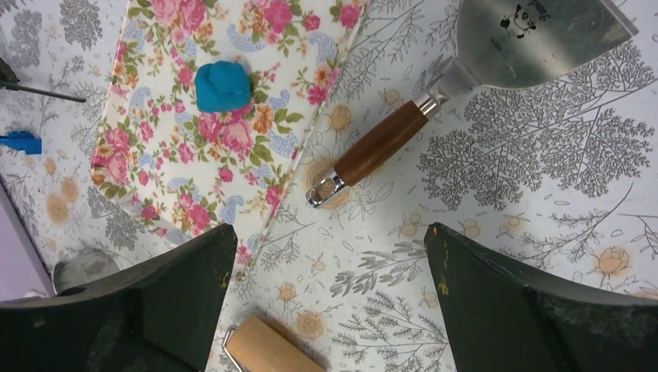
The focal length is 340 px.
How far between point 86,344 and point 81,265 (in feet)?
1.344

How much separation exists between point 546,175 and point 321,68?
0.186 meters

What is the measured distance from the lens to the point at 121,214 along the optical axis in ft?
1.251

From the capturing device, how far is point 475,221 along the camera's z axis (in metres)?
0.256

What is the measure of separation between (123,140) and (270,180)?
0.590ft

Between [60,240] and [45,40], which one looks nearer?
[45,40]

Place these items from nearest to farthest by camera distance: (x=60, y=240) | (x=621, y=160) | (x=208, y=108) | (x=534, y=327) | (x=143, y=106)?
(x=534, y=327)
(x=621, y=160)
(x=208, y=108)
(x=143, y=106)
(x=60, y=240)

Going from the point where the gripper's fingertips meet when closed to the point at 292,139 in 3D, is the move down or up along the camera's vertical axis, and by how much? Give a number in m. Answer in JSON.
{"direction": "up", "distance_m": 0.061}

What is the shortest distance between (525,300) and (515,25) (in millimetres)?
200

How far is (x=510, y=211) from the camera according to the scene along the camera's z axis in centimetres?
24.6

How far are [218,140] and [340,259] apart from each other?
0.517 ft

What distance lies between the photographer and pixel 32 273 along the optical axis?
454 mm

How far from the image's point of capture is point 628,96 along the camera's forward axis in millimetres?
211

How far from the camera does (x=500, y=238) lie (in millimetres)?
252

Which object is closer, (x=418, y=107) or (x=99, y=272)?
(x=418, y=107)

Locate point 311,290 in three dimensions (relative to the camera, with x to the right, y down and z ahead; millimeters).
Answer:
(-19, 94, 316)

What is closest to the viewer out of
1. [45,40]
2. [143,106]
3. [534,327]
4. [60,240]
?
[534,327]

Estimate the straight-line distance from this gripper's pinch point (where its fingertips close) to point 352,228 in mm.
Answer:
142

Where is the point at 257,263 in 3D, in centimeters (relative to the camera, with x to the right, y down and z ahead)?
(-7.4, 7.3, 33.0)

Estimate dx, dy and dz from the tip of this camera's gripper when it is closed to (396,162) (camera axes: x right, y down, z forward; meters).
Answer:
(0.051, -0.040, 0.117)

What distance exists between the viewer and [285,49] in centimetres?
27.7

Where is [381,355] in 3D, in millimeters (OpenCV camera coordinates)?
(45, 151, 304)

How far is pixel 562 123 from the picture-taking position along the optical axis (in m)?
0.225

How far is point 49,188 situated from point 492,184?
19.75 inches

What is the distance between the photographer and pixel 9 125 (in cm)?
41.7

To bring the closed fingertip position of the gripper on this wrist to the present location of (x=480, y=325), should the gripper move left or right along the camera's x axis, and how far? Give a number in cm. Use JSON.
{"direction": "right", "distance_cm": 4.4}

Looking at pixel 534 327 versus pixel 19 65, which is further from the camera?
pixel 19 65
